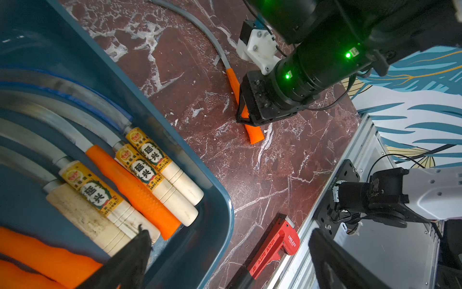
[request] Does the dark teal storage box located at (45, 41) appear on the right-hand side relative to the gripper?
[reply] No.
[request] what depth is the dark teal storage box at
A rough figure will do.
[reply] 8 inches.
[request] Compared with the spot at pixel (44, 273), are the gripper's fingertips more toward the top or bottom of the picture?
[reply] Top.
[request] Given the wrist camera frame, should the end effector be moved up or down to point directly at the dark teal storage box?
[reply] Up.
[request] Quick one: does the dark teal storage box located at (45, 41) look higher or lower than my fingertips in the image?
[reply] Higher.
